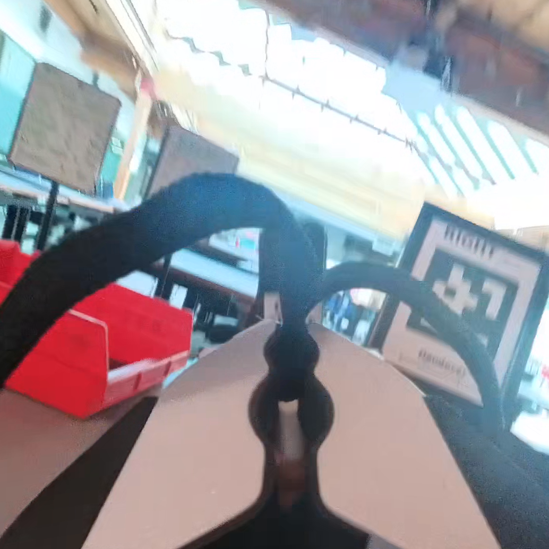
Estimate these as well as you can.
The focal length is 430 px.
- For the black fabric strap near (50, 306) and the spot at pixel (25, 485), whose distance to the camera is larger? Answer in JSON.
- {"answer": "spot at pixel (25, 485)"}
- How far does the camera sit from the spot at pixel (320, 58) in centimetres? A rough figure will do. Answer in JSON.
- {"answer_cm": 532}
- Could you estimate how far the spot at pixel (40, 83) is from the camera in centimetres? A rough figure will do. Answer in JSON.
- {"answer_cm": 147}
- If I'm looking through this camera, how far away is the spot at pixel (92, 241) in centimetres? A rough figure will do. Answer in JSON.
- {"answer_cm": 9}
